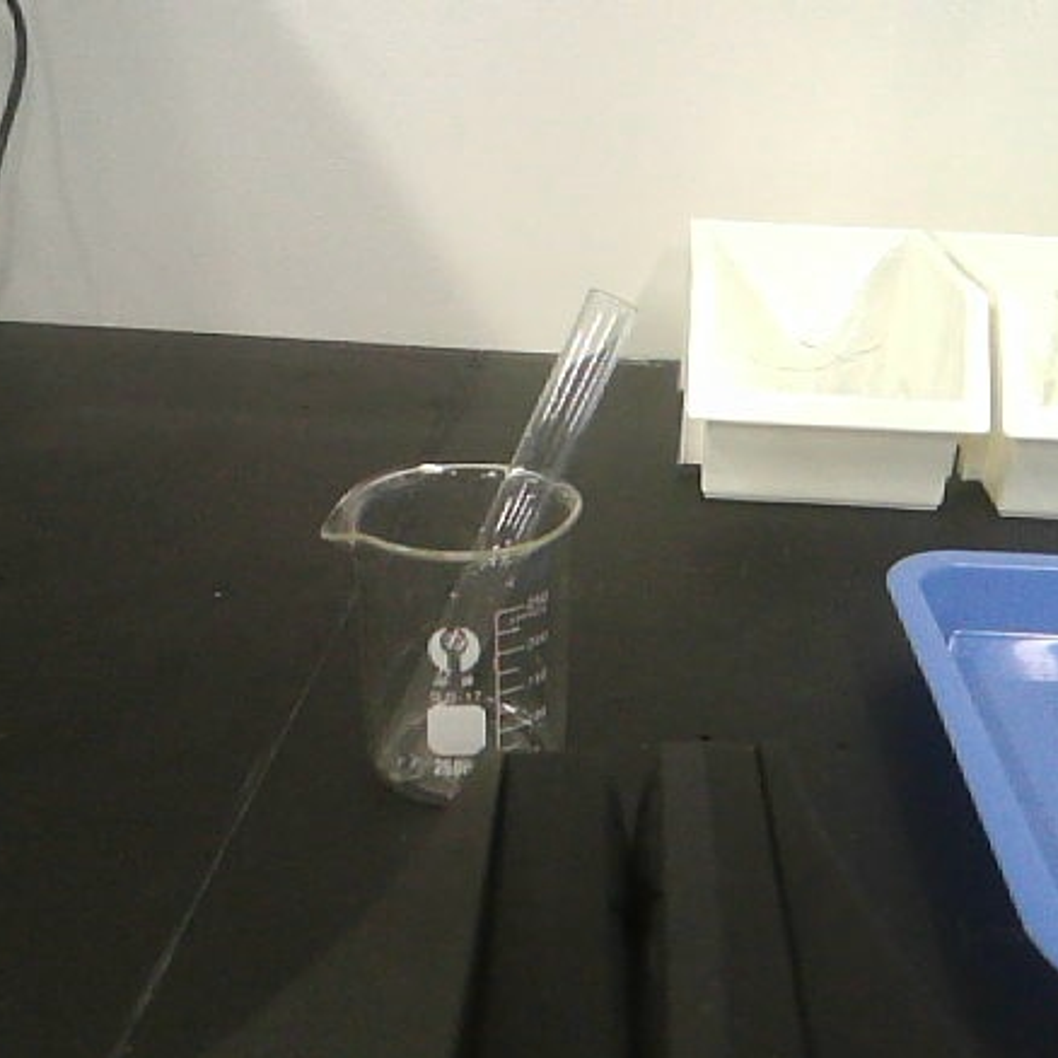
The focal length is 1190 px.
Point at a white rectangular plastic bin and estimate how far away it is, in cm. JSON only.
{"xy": [836, 361], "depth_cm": 67.9}
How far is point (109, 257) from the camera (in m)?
0.882
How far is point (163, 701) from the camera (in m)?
0.449
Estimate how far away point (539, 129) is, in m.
0.825
